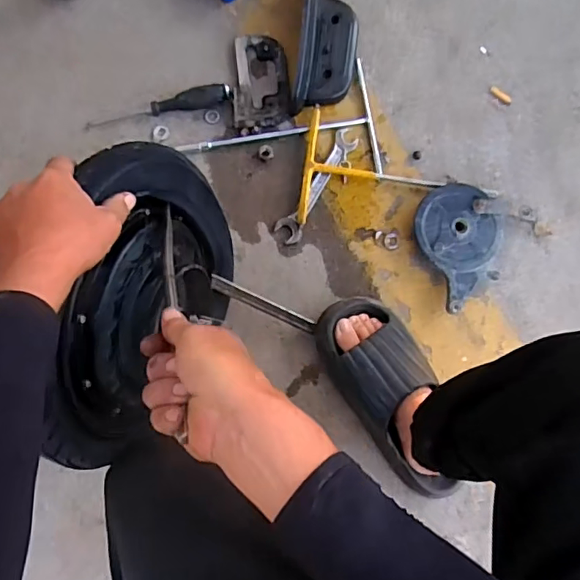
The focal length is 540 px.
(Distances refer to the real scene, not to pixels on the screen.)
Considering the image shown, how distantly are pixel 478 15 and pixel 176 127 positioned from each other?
0.49m

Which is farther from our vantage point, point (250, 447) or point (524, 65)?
point (524, 65)

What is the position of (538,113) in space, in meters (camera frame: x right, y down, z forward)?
(0.366, -0.260, 0.791)

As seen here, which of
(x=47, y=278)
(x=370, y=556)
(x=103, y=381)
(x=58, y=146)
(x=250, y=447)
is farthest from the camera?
(x=58, y=146)

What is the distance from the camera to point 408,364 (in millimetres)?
686

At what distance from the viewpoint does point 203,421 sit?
341 millimetres

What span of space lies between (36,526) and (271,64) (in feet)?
2.34

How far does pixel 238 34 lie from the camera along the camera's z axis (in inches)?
31.34

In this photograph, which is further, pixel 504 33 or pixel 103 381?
pixel 504 33

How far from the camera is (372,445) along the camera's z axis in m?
0.73

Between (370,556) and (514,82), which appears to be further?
(514,82)

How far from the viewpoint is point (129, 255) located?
1.668 feet

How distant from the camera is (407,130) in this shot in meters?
0.79

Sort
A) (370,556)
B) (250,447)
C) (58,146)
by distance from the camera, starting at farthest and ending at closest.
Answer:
(58,146)
(250,447)
(370,556)

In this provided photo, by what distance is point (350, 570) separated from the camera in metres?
0.29

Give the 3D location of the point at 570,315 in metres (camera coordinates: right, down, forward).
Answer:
(0.398, 0.036, 0.761)

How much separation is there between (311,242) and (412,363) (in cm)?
21.9

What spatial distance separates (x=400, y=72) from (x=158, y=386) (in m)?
0.63

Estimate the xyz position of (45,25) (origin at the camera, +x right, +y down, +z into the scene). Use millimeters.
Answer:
(-367, -397, 806)

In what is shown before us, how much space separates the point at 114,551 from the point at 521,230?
0.66m

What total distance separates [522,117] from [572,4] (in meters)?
0.19

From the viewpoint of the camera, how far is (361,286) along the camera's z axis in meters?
0.76

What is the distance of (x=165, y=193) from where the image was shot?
542 millimetres
